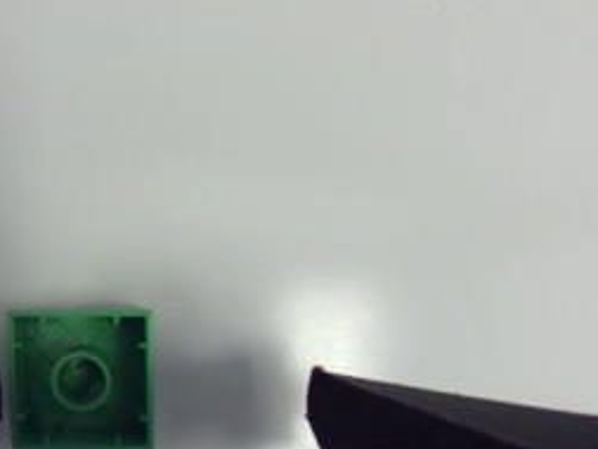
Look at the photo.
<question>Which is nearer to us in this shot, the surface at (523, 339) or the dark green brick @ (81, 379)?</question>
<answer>The dark green brick @ (81, 379)</answer>
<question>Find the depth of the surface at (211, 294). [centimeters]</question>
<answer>13.6 centimeters</answer>
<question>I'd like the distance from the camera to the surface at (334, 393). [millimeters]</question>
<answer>100 millimeters</answer>
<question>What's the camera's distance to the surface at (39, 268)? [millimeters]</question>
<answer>124 millimeters</answer>
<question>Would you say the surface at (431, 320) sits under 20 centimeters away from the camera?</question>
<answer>Yes</answer>
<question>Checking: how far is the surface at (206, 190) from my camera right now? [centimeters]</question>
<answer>13.9 centimeters</answer>
